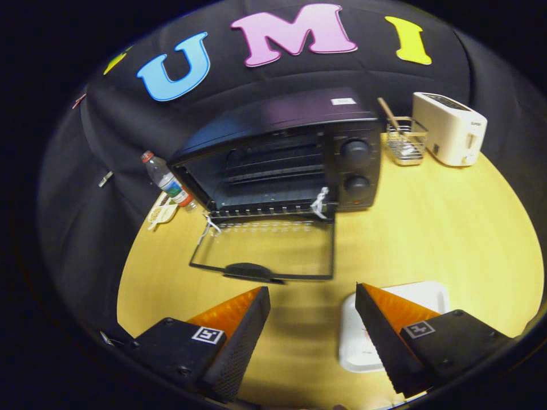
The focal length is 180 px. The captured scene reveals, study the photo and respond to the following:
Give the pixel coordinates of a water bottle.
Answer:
(167, 181)

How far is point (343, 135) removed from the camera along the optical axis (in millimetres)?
185

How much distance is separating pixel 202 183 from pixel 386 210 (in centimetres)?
34.6

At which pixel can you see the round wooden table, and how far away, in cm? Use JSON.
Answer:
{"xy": [443, 227], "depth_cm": 21.2}

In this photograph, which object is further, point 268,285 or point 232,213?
point 232,213

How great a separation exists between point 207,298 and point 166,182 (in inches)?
12.36

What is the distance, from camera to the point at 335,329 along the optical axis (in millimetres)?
188

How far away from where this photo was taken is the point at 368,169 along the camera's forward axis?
8.46 inches

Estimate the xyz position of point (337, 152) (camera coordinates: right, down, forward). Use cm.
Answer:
(7.6, -7.5, 20.6)

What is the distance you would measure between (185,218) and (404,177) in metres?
0.548

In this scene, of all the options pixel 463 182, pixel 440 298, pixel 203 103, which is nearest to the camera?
pixel 440 298

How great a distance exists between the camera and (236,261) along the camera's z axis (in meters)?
0.321

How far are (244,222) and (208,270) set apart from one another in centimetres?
13.5

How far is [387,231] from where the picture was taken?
258 mm

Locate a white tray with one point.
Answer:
(360, 341)

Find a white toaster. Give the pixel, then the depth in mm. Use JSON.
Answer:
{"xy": [449, 136], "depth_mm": 230}

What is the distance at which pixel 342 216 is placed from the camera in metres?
0.309

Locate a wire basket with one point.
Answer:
(406, 145)

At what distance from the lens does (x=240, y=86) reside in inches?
19.54

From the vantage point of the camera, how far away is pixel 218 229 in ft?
1.224

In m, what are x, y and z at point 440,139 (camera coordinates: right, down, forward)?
(0.374, -0.186, 0.264)

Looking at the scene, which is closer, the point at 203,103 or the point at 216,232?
the point at 216,232

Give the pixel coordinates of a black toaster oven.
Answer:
(284,154)
